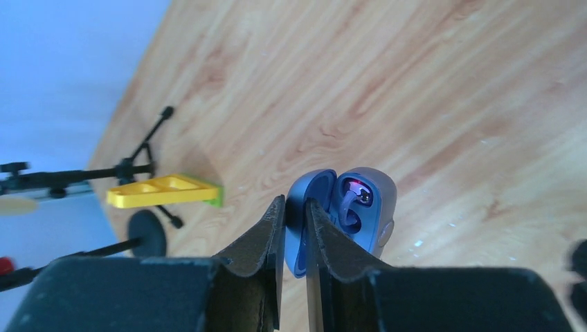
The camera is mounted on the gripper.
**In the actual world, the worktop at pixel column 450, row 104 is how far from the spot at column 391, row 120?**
They're about 5.6 centimetres apart.

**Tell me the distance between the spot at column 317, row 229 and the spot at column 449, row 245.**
It comes to 24.1 centimetres.

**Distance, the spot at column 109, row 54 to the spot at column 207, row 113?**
approx 20.3 centimetres

